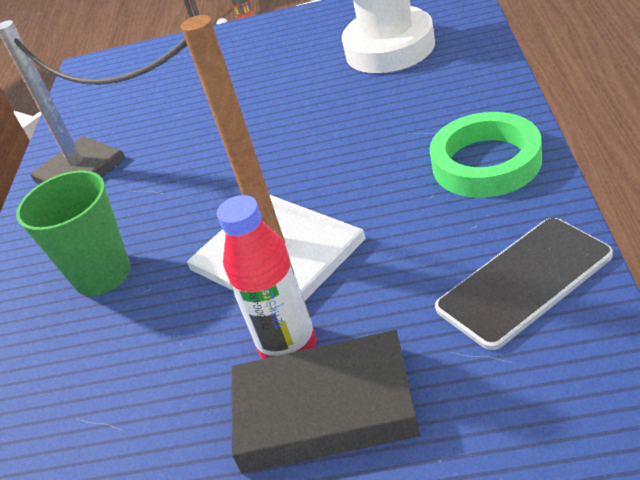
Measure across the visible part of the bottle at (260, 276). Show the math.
Real size ≈ 4.8 cm
Endpoints: (232, 287), (292, 265)
Size in pixels = √((292 − 232)² + (287 − 265)²) = 64 px
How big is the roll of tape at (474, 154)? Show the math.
Real size ≈ 10.3 cm
Endpoints: (431, 158), (541, 150)
Size in pixels = √((541 − 431)² + (158 − 150)²) = 110 px
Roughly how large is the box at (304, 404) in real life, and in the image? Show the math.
Real size ≈ 13.4 cm
Endpoints: (232, 421), (408, 382)
Size in pixels = √((408 − 232)² + (421 − 382)²) = 180 px
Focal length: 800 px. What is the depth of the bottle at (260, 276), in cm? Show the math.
Depth = focal length × real size ÷ size in pixels = 800 × 4.8 ÷ 64 = 60.0 cm
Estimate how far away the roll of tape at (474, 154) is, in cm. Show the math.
Depth = focal length × real size ÷ size in pixels = 800 × 10.3 ÷ 110 = 74.9 cm
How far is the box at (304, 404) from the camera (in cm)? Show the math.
Depth = focal length × real size ÷ size in pixels = 800 × 13.4 ÷ 180 = 59.6 cm
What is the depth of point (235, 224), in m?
0.567
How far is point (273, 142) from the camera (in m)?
0.906
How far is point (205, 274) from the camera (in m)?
0.753
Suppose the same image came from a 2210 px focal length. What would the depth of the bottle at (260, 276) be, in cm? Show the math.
Depth = focal length × real size ÷ size in pixels = 2210 × 4.8 ÷ 64 = 165.8 cm
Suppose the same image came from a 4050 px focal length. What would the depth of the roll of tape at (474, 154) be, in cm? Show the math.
Depth = focal length × real size ÷ size in pixels = 4050 × 10.3 ÷ 110 = 379.2 cm
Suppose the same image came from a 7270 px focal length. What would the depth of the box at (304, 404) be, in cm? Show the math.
Depth = focal length × real size ÷ size in pixels = 7270 × 13.4 ÷ 180 = 541.2 cm
